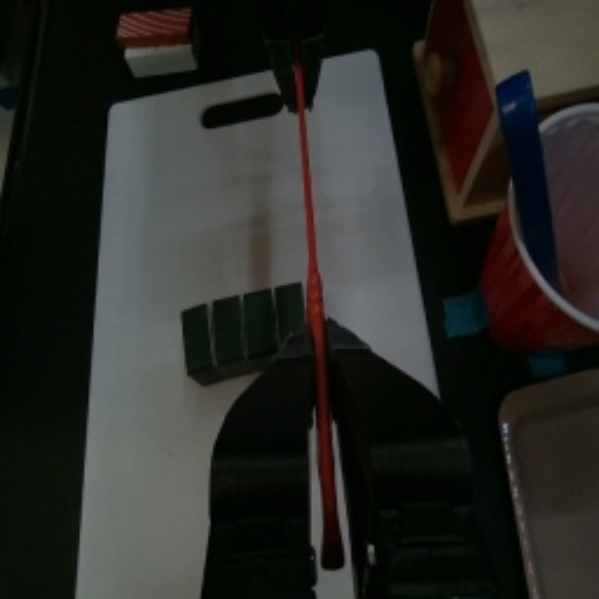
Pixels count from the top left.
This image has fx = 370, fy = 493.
the spot at pixel (546,422) camera range (inches) ... 10.5
the spot at pixel (429,501) to the spot at pixel (546,422) straight line (inches) ... 9.9
additional distance the spot at pixel (90,450) beyond the spot at pixel (429,501) (inches) ... 9.0
greater camera distance (the spot at pixel (415,59), the spot at pixel (548,476)) ... spot at pixel (415,59)
estimated depth of the spot at pixel (218,164) (inches) ... 14.5
the spot at pixel (469,424) depth estimate (inches) ... 10.8
